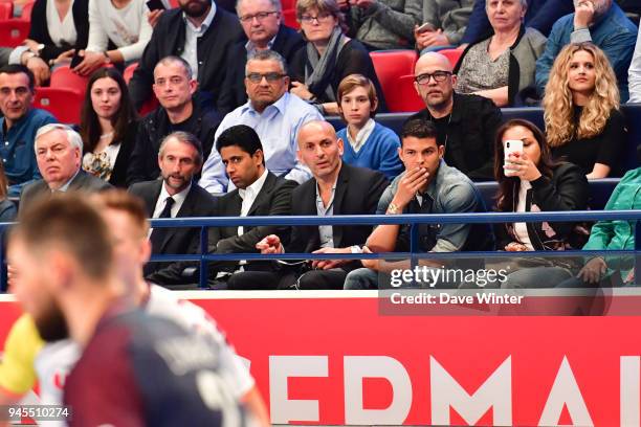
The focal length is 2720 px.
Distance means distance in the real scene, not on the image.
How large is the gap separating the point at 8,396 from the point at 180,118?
37.3 feet

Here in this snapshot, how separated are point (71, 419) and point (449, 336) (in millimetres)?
8537

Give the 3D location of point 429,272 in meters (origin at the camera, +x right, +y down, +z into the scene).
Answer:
(0.62, 0.34, 15.48)

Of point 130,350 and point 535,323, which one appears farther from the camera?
point 535,323

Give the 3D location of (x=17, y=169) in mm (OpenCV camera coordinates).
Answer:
(-2275, -334, 20375)

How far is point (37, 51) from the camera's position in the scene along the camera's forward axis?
2391 cm

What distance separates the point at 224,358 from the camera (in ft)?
24.3

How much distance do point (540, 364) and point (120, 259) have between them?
847cm

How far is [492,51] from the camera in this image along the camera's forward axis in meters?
19.0

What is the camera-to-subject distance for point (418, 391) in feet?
51.0

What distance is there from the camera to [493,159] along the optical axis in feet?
57.3

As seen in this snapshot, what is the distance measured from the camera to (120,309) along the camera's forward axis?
687 cm

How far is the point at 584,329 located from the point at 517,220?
2.53 ft

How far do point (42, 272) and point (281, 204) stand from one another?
1044 cm

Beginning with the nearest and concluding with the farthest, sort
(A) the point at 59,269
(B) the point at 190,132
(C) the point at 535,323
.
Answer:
(A) the point at 59,269 < (C) the point at 535,323 < (B) the point at 190,132

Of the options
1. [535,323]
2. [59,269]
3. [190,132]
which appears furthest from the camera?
[190,132]

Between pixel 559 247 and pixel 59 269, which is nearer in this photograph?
pixel 59 269

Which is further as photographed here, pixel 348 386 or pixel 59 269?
pixel 348 386

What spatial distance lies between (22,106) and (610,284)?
23.4ft

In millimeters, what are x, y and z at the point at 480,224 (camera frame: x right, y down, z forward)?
(936, 64, 15914)

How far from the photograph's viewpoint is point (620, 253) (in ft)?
48.9

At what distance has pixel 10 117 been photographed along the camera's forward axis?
20.8 metres

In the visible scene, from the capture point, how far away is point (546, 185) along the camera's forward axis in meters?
15.8
